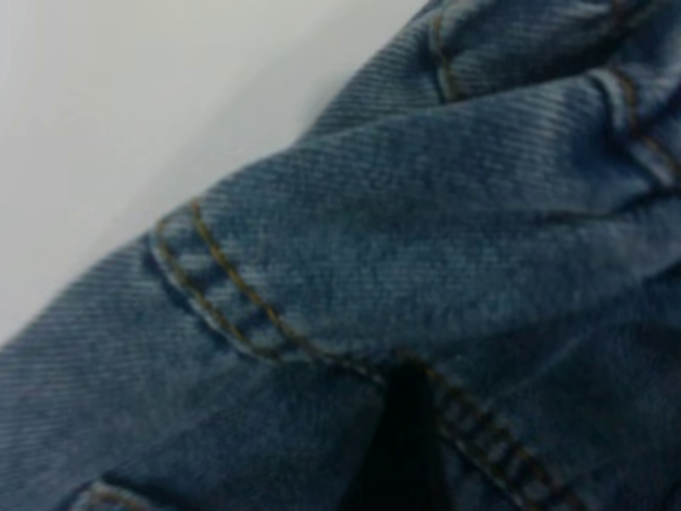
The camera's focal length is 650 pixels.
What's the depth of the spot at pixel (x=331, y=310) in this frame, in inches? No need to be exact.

around 4 in

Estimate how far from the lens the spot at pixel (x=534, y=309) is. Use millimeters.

around 109 mm

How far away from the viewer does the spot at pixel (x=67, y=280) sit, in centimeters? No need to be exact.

around 14 cm

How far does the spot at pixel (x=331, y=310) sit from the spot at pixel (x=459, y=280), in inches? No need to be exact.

around 1 in

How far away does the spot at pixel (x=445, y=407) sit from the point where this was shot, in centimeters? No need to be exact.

around 11 cm

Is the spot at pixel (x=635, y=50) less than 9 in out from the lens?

yes

